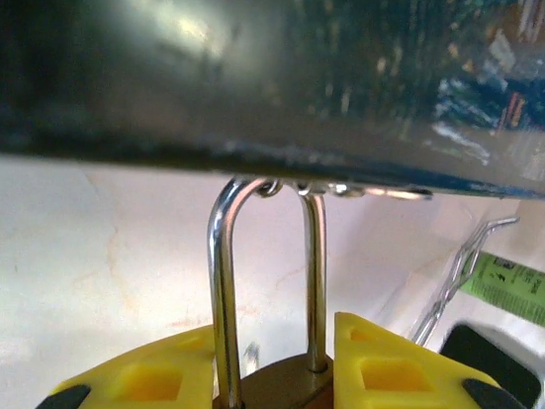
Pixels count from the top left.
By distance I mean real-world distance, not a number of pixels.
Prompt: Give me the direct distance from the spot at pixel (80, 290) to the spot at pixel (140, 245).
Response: About 21 millimeters.

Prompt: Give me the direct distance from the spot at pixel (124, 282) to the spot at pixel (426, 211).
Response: About 229 millimeters.

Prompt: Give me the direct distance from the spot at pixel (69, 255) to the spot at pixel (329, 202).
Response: About 118 millimeters.

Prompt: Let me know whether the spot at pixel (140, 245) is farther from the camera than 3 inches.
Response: Yes

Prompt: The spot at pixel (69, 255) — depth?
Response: Close to 103 millimeters.

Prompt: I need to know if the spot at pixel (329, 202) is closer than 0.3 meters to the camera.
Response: Yes

